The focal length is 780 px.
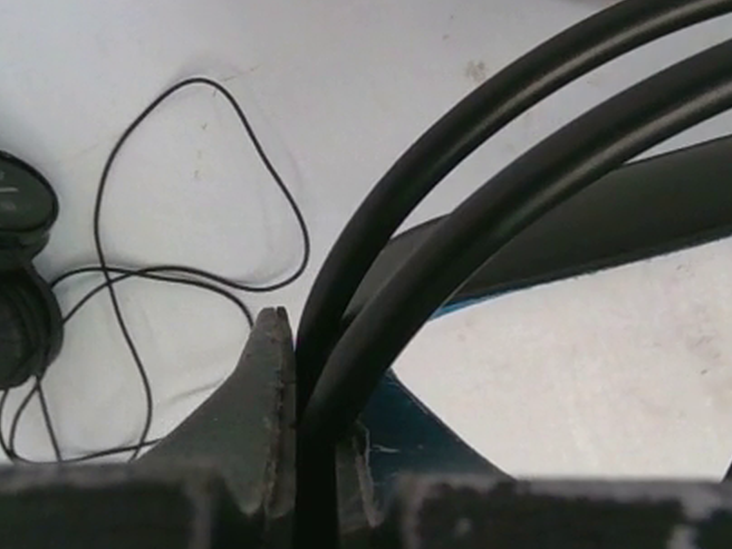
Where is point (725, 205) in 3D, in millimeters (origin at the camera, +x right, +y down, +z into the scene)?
(45, -9, 99)

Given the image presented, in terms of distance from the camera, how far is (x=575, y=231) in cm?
10.3

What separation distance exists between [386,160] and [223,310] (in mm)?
120

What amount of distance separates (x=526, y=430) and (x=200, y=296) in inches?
7.30

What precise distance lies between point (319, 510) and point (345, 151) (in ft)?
1.06

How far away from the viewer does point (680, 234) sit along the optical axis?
0.10 metres

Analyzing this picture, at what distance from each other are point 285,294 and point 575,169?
0.34 meters

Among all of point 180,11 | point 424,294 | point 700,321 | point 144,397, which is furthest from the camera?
point 144,397

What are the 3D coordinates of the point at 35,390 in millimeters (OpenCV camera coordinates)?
(-191, 67, 443)

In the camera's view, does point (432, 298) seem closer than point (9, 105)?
Yes

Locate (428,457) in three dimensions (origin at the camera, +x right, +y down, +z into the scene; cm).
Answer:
(0.6, 1.9, 8.2)

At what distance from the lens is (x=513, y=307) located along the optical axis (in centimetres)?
39.7

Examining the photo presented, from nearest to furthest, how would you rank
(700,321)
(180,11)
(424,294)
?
(424,294) → (700,321) → (180,11)

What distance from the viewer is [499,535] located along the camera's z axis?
0.03 meters

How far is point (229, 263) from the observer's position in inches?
16.48

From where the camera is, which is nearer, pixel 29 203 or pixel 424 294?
pixel 424 294

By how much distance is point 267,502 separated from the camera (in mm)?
66

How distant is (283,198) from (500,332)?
5.19 inches

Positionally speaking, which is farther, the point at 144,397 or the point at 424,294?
the point at 144,397

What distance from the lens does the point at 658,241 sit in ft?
0.33

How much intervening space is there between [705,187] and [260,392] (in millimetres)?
63

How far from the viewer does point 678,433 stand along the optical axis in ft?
1.28

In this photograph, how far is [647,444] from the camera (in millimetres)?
393
